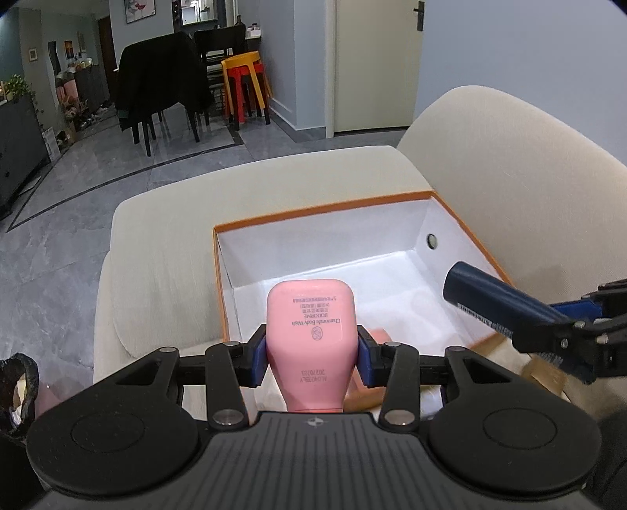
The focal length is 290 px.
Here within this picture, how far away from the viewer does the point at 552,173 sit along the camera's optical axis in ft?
1.07

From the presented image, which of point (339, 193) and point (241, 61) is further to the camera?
point (241, 61)

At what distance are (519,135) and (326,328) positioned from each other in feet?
1.57

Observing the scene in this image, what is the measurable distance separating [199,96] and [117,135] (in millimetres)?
1598

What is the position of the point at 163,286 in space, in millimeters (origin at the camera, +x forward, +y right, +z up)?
(377, -221, -35)

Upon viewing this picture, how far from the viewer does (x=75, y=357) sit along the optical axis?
708mm

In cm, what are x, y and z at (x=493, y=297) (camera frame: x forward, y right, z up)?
(16.5, 11.4, -2.3)

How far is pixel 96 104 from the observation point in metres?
3.58

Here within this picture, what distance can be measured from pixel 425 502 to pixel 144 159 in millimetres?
2343

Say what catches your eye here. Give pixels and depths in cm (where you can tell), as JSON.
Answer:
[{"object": "orange box", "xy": [314, 220], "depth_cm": 35.2}, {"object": "brown carton", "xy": [545, 373], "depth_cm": 26.8}, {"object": "blue bottle", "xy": [498, 302], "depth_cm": 16.2}, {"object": "pink body wash bottle", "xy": [312, 334], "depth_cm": 12.1}, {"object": "black-lined bin", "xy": [16, 385]}]

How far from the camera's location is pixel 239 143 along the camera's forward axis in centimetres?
187.8

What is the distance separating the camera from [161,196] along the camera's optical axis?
1.513ft

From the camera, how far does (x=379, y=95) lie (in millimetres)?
1752

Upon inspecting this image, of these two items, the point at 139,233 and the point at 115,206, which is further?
the point at 115,206

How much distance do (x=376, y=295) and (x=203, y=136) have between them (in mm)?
2189

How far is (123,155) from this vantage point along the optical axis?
1939 mm

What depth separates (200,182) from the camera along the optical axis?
48.2cm

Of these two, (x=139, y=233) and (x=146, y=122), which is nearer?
(x=139, y=233)
